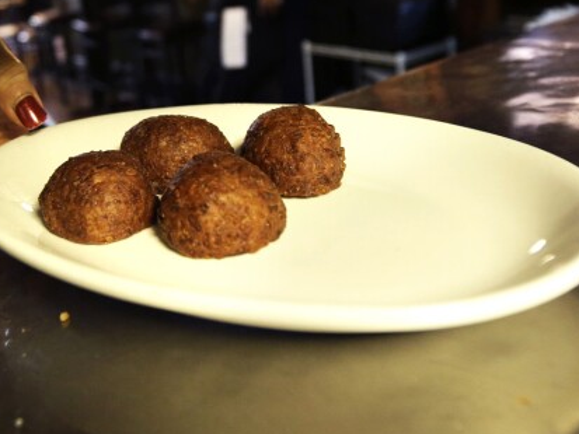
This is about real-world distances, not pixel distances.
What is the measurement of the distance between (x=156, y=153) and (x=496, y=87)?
0.70 m

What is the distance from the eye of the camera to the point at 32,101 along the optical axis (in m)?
0.91

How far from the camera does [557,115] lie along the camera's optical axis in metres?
1.14

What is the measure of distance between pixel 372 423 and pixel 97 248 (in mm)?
289

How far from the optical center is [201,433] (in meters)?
0.52

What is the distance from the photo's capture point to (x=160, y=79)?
6.05 meters

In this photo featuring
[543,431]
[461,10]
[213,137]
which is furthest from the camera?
[461,10]

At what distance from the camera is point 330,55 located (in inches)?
182

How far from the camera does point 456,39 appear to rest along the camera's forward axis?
4.77 meters

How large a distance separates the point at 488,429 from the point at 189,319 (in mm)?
248

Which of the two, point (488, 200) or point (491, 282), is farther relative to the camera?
point (488, 200)

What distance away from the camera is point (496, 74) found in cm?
137

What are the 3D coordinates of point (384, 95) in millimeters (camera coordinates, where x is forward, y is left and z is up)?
(1274, -153, 200)

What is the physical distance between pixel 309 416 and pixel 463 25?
4704 millimetres

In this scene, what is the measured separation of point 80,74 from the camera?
26.4 ft

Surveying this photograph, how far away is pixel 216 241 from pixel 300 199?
16 cm

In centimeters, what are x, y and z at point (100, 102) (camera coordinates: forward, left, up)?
(699, 178, 107)

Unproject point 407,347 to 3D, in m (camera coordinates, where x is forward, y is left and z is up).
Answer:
(0.60, -0.09, -0.10)

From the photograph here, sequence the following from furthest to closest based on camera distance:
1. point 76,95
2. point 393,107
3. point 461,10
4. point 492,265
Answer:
point 76,95, point 461,10, point 393,107, point 492,265

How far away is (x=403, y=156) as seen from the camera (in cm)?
84

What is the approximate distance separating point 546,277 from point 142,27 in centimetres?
624

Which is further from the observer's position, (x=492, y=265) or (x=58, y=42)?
(x=58, y=42)

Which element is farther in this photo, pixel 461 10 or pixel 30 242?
pixel 461 10
